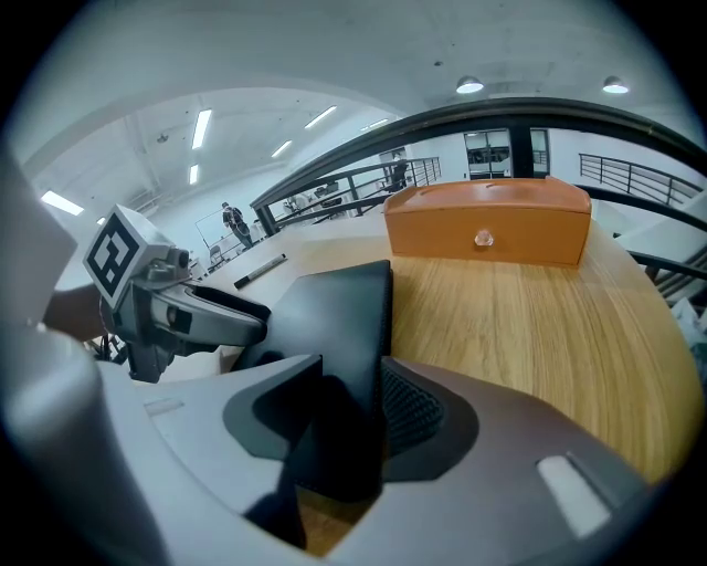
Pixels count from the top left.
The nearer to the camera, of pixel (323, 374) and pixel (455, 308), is pixel (323, 374).
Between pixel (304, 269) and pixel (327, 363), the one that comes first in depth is pixel (327, 363).
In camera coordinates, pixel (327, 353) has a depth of 0.12 metres.
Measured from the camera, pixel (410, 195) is 0.25 metres away.
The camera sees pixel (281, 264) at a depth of 0.39 metres.
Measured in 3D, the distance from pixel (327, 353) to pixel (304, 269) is 0.22 metres.
